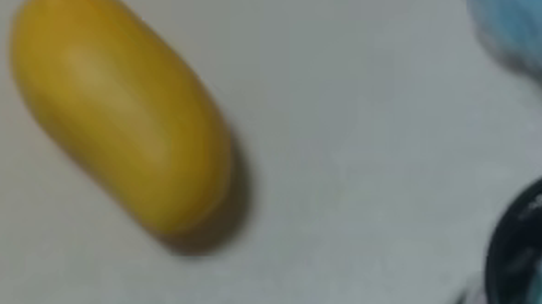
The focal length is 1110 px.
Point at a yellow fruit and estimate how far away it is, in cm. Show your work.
Pixel: (106, 83)
Edges: (24, 5), (221, 202)
Size in pixels = √((221 - 24)² + (202 - 5)²) = 279 px
Physical size ≈ 11.0 cm
Depth = focal length × physical size / size in pixels = 1110 × 11.0 / 279 = 43.8 cm
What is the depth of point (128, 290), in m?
0.45
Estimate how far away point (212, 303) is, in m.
0.45
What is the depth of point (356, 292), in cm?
45.1
